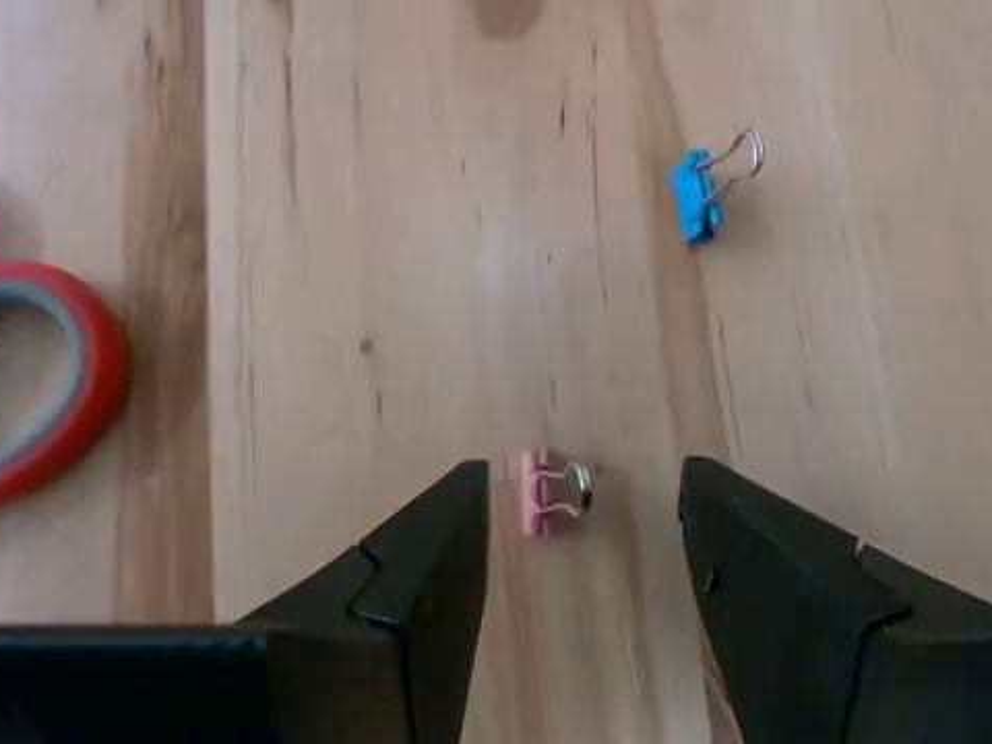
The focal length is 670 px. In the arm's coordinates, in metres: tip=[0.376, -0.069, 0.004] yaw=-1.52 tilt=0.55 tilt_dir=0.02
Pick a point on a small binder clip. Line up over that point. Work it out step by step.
Small binder clip: pixel (550, 492)
Going straight down, the gripper lands at: (590, 496)
Error right in the picture ≈ -0.007 m
Error up in the picture ≈ 0.001 m
Picture right, in the arm's axes = (cos(yaw), sin(yaw)) = (cos(-1.52), sin(-1.52)) = (0.051, -0.999)
Picture up, in the arm's axes = (-sin(yaw), cos(yaw)) = (0.999, 0.051)
Move = error right × picture right + error up × picture up = -0.007 × (0.051, -0.999) + 0.001 × (0.999, 0.051) = (0.001, 0.007) m
New position = tip + move = (0.376, -0.069) + (0.001, 0.007) = (0.377, -0.062) m
Distance to move = √(0.001² + 0.007²) = 0.007 m
Lined up before moving (within 0.02 m)? 0.007 < 0.02, so yes
